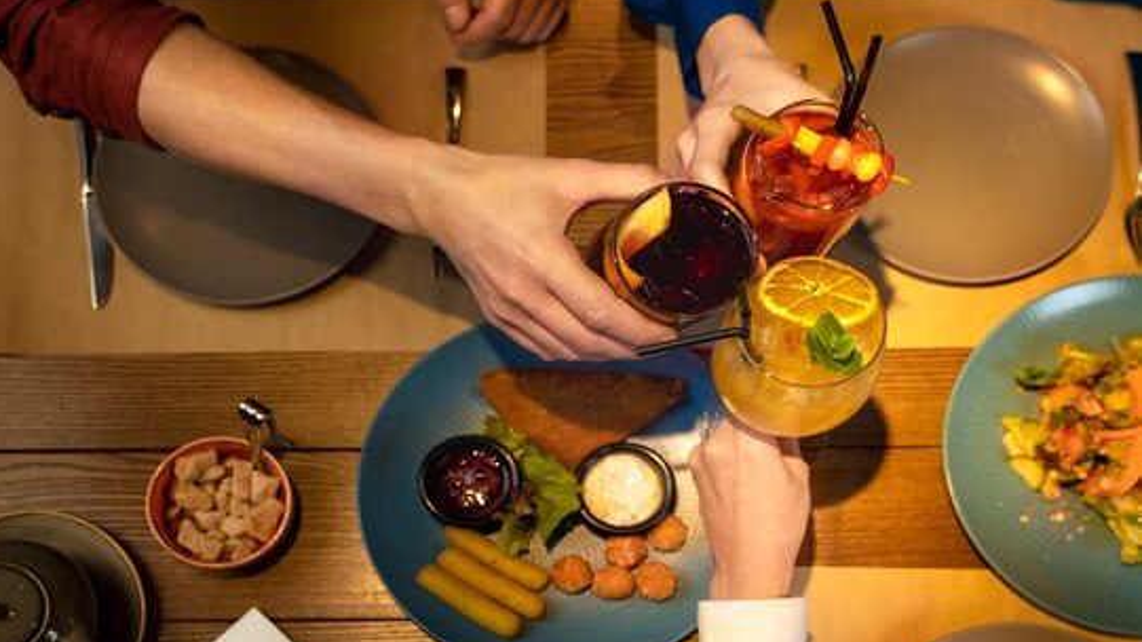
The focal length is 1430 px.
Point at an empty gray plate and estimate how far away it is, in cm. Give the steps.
Position in the image: (229, 216)
Edge pixels: (104, 220), (374, 222)
Size in the image = √((374 − 104)² + (222 − 220)²) = 270 px
True size ≈ 20.9 cm
Depth = focal length × true size / size in the image = 1430 × 20.9 / 270 = 110.7 cm
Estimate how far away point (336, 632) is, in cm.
103.9
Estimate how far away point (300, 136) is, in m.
0.995
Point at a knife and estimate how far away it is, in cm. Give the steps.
Position in the image: (93, 220)
Edge pixels: (83, 119), (102, 305)
Size in the image = √((102 − 83)² + (305 − 119)²) = 187 px
True size ≈ 14.3 cm
Depth = focal length × true size / size in the image = 1430 × 14.3 / 187 = 109.4 cm
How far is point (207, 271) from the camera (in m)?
1.093
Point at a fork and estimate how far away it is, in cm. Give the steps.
Position in the image: (450, 138)
Edge pixels: (444, 277), (457, 66)
Size in the image = √((457 − 444)² + (277 − 66)²) = 211 px
True size ≈ 16.1 cm
Depth = focal length × true size / size in the image = 1430 × 16.1 / 211 = 109.1 cm
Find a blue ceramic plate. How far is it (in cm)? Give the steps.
Position in the image: (421, 535)
Edge pixels: (378, 412), (691, 632)
Size in the image = √((691 − 378)² + (632 − 412)²) = 383 px
True size ≈ 27.9 cm
Depth = focal length × true size / size in the image = 1430 × 27.9 / 383 = 104.2 cm
